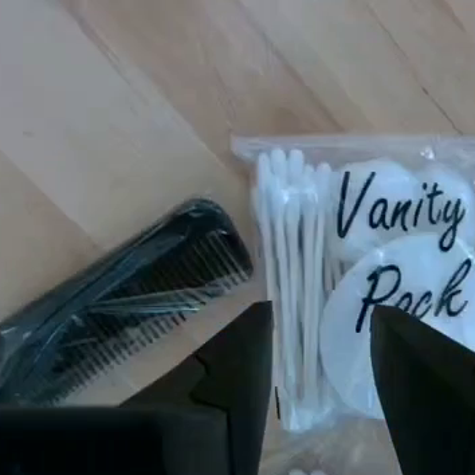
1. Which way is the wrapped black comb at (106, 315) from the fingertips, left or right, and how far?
I'd say 6.1cm to the left.
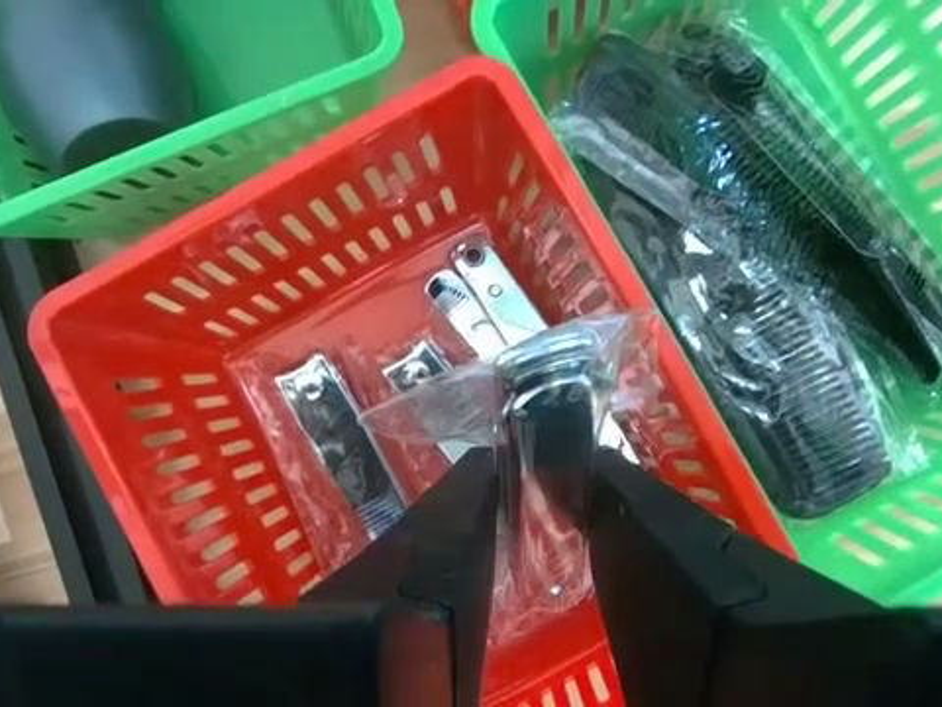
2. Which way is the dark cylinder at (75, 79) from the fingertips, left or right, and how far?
I'd say 10.7cm to the left.
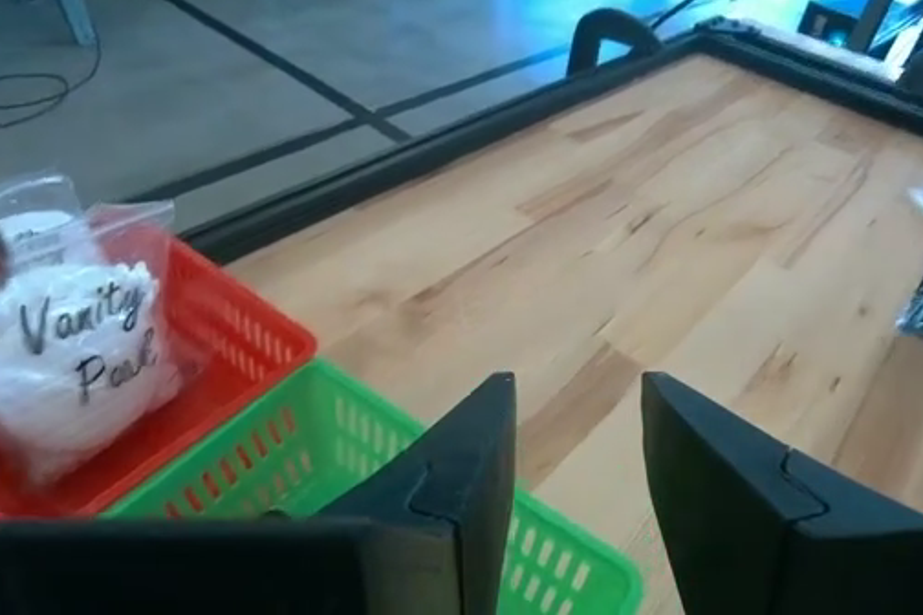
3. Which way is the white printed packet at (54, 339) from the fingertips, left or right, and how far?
I'd say 19.1cm to the left.
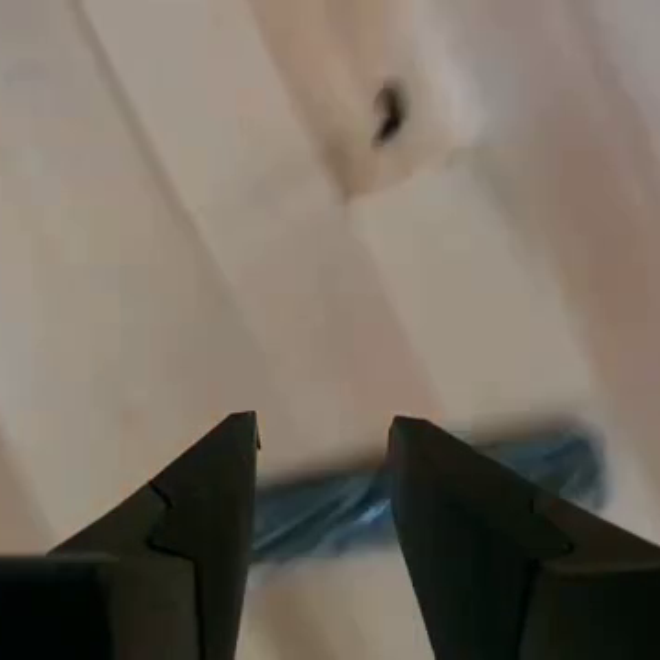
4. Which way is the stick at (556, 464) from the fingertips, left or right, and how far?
I'd say 7.7cm to the right.
